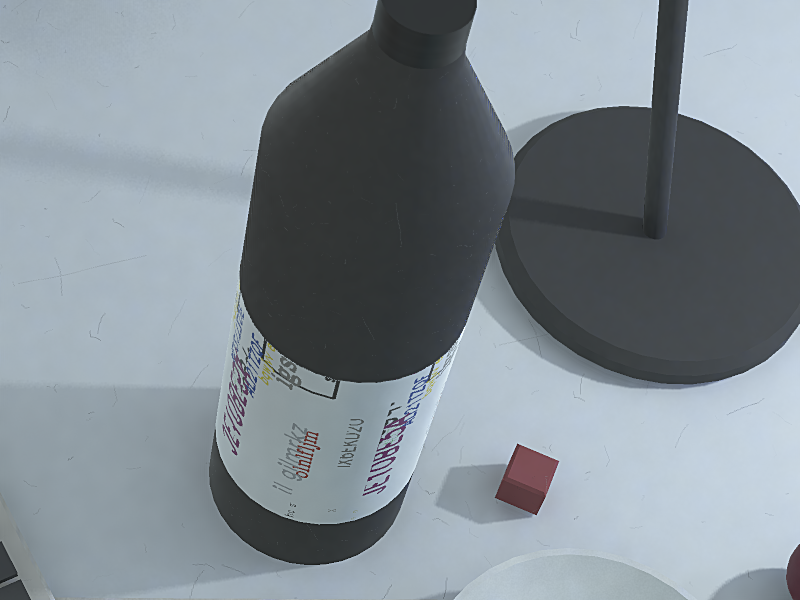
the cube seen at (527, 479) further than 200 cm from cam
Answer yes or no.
no
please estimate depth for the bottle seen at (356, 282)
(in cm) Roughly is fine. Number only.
60
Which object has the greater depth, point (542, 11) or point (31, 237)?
point (542, 11)
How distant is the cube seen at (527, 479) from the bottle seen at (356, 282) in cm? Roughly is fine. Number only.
23
